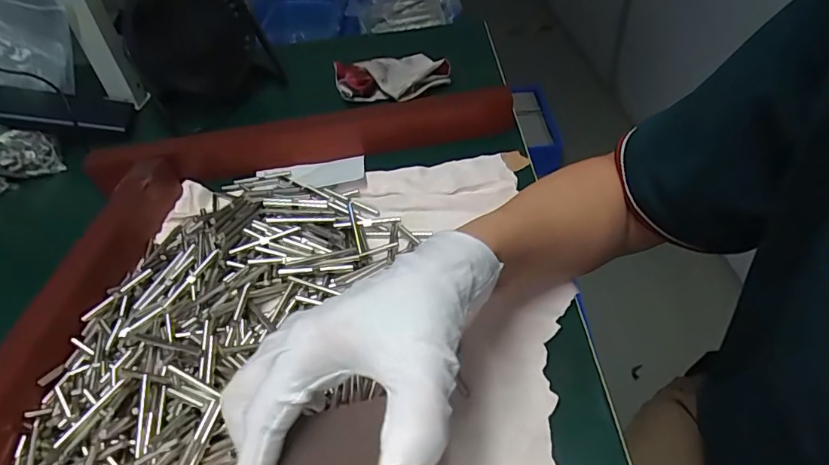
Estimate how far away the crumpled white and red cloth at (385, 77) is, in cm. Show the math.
Endpoints: (336, 85), (450, 73)
Physical size ≈ 13.1 cm
Size in pixels = √((450 - 336)² + (85 - 73)²) = 115 px
Focal length ≈ 500 px
Depth = focal length × physical size / size in pixels = 500 × 13.1 / 115 = 57.0 cm
